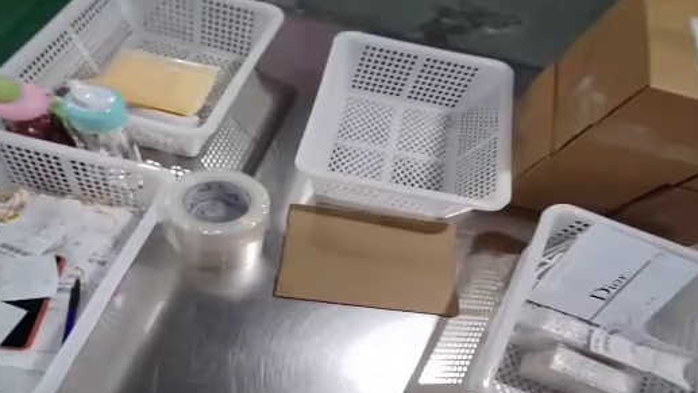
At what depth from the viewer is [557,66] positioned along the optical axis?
2.592 ft

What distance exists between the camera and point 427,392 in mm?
521

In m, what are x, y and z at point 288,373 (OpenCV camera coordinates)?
(-0.076, 0.302, 0.505)

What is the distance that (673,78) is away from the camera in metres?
0.55

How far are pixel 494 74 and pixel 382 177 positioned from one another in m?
0.28

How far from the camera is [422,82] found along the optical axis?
87.8cm

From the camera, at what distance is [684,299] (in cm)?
66.7

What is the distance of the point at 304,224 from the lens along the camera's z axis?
0.66m

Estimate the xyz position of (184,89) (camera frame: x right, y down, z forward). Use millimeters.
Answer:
(-316, -260, 877)

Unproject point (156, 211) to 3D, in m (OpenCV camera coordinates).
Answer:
(-0.233, 0.022, 0.507)

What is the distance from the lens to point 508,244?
759 millimetres

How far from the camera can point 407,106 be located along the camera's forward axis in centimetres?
88.2

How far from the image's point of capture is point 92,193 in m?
0.60
